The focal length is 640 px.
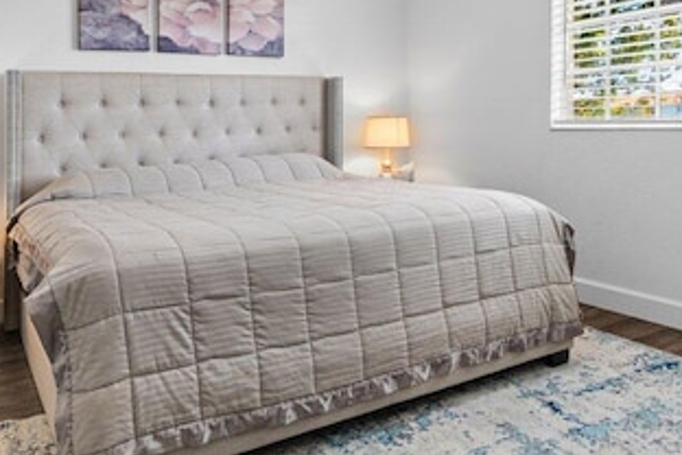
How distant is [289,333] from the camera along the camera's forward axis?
1987 millimetres

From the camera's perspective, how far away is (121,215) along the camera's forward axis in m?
2.50

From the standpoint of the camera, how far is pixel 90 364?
1678 millimetres

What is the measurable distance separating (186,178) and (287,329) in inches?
64.8

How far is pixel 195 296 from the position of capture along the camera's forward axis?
182 centimetres

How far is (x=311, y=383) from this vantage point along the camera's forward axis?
6.64 feet

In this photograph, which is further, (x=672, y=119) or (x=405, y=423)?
(x=672, y=119)

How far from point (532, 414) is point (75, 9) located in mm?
2998

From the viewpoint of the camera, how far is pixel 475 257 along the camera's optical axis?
2406 millimetres

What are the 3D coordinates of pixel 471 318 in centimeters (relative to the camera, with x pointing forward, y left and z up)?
(238, -47, -32)

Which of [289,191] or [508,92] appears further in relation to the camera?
[508,92]

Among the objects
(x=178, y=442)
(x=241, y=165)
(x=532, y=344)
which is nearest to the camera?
(x=178, y=442)

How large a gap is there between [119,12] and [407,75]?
2.10m

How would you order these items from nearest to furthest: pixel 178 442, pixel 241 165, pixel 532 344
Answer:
pixel 178 442 < pixel 532 344 < pixel 241 165

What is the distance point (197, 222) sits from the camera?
222 cm

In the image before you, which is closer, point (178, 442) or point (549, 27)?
point (178, 442)

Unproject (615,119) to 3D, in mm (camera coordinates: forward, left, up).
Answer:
(3287, -1431, 572)

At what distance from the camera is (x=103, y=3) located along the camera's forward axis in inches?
135

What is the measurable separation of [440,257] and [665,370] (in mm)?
1097

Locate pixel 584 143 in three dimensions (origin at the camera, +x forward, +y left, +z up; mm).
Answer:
(3434, -1321, 466)

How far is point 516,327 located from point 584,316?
1099mm

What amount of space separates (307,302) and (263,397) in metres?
0.30

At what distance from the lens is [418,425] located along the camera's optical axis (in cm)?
224
